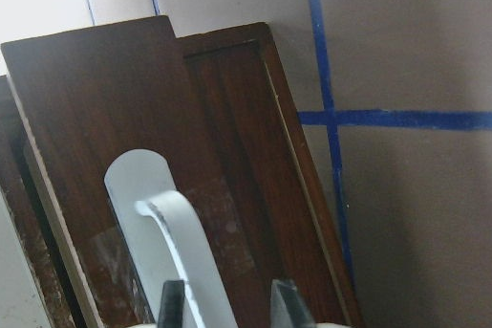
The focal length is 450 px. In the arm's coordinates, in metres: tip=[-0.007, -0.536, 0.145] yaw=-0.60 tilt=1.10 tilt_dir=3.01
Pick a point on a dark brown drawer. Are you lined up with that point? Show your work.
Dark brown drawer: pixel (94, 88)
Spot straight below the gripper: (486, 179)
Gap right in the picture ≈ -0.101 m
Gap up in the picture ≈ 0.046 m
Picture right, in the arm's axes = (cos(yaw), sin(yaw)) = (cos(-0.60), sin(-0.60)) = (0.825, -0.565)
Picture up, in the arm's axes = (-sin(yaw), cos(yaw)) = (0.565, 0.825)
Move = gap right × picture right + gap up × picture up = -0.101 × (0.825, -0.565) + 0.046 × (0.565, 0.825) = (-0.057, 0.095) m
Target = tip + move = (-0.007, -0.536) + (-0.057, 0.095) = (-0.064, -0.441) m
Distance to move = √((-0.057)² + 0.095²) = 0.111 m
Lined up (within 0.02 m)? 0.111 ≥ 0.02, so no
